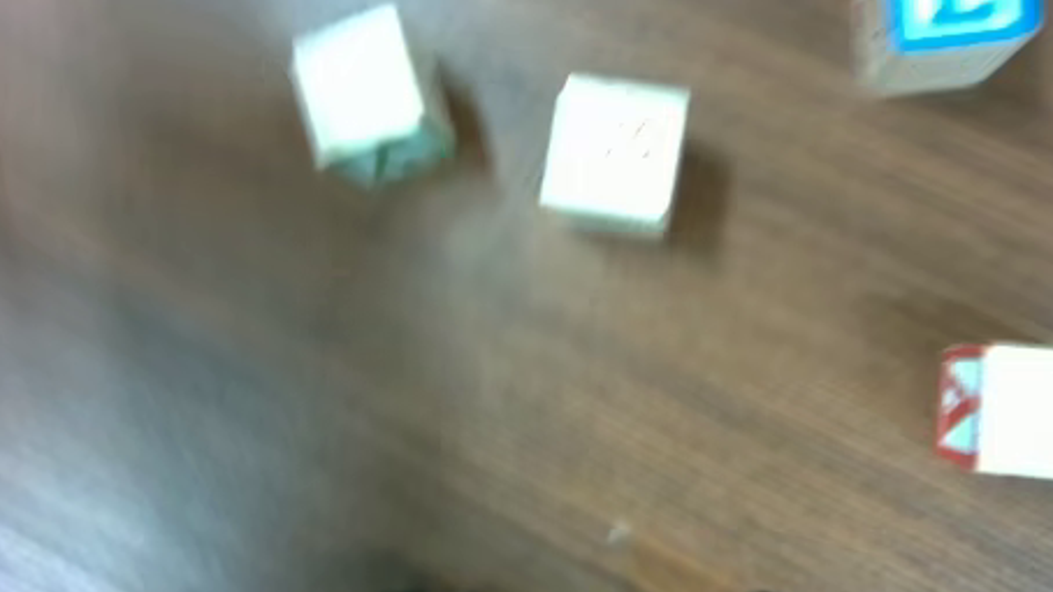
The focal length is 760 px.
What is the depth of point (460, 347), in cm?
21.6
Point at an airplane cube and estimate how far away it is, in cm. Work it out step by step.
Location: (1035, 400)
Opposite edges: (1027, 477), (1039, 348)
Size in pixels = sqrt((1039 - 1027)^2 + (477 - 348)^2) = 130 px
Actual size ≈ 2.9 cm
Distance = focal length * actual size / size in pixels = 760 * 2.9 / 130 = 17.0 cm
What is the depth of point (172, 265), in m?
0.23
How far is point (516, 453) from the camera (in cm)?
21.4
